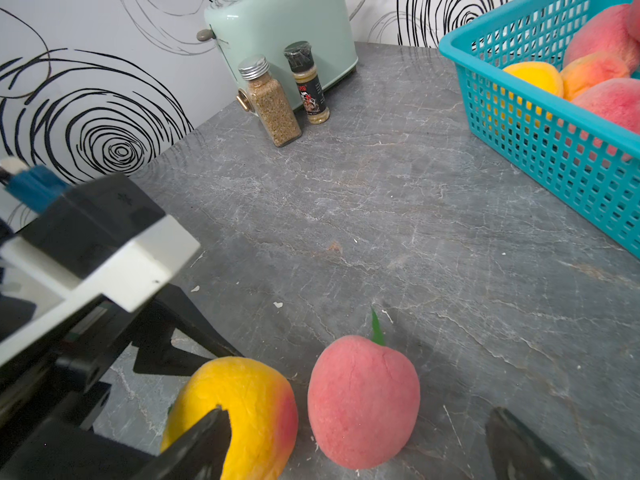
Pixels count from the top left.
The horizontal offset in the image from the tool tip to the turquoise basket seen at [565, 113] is 14.7 cm to the right.
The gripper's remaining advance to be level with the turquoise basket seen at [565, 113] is 14.9 cm.
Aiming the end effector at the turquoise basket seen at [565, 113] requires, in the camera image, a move up.
